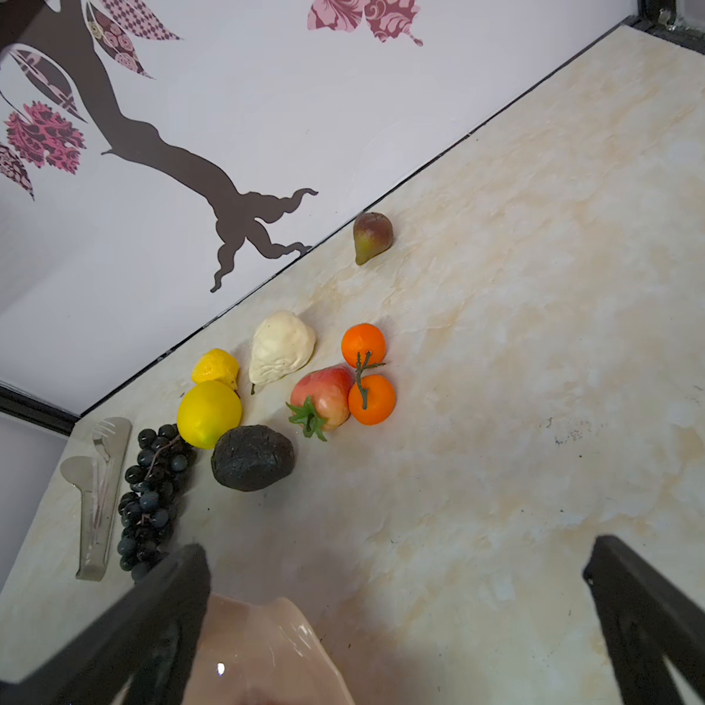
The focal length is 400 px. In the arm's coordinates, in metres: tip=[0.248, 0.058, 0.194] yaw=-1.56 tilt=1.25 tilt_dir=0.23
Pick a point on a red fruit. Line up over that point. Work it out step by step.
Red fruit: pixel (317, 402)
Where the gripper would land: (583, 635)
Error right in the picture: about -0.169 m
Error up in the picture: about 0.167 m
Picture right, in the arm's axes = (cos(yaw), sin(yaw)) = (cos(-1.56), sin(-1.56)) = (0.011, -1.000)
Picture up, in the arm's axes = (-sin(yaw), cos(yaw)) = (1.000, 0.011)
Move = error right * picture right + error up * picture up = -0.169 * (0.011, -1.000) + 0.167 * (1.000, 0.011) = (0.165, 0.171) m
Goal = tip + move = (0.248, 0.058) + (0.165, 0.171) = (0.413, 0.229) m
Distance to move = sqrt(0.165^2 + 0.171^2) = 0.238 m
Lined up to begin with (within 0.02 m)? 0.238 >= 0.02, so no
